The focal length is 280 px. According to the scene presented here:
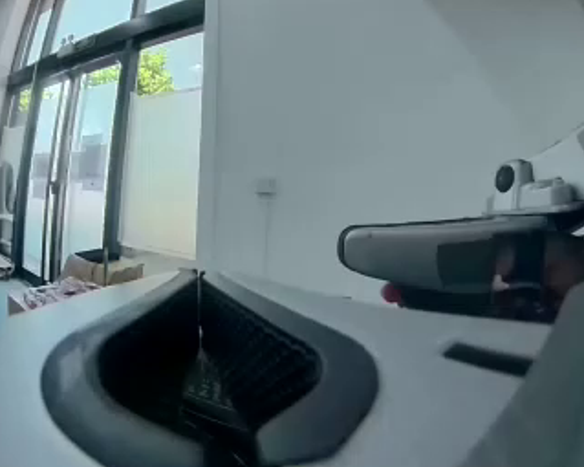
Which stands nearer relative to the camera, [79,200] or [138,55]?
[138,55]

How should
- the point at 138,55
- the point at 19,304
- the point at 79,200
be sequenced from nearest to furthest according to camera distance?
the point at 19,304 → the point at 138,55 → the point at 79,200

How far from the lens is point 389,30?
1136 millimetres

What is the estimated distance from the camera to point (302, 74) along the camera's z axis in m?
1.24

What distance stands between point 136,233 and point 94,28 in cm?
229.3

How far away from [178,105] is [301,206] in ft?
3.95

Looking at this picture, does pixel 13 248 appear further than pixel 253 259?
Yes

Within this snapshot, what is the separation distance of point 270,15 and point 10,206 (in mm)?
3276

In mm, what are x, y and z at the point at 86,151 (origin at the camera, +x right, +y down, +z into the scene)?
(-1772, -635, 1898)

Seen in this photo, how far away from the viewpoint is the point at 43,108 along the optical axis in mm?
2008

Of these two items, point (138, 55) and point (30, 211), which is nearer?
point (138, 55)

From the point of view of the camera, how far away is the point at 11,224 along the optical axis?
223.7cm

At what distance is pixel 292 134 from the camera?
1290 millimetres

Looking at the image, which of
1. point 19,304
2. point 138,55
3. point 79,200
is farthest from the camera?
point 79,200

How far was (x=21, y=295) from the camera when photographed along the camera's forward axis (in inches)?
44.45

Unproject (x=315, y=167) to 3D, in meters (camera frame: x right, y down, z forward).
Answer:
(0.116, -0.295, 1.293)

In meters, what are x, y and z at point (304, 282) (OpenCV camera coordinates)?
(0.061, 0.226, 1.368)

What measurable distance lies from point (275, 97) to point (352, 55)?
431 millimetres

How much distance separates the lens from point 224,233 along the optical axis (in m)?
1.40

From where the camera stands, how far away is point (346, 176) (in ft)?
4.20

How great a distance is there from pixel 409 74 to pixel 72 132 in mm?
2730

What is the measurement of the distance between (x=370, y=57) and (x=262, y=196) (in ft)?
2.78

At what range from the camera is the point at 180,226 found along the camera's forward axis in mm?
1788
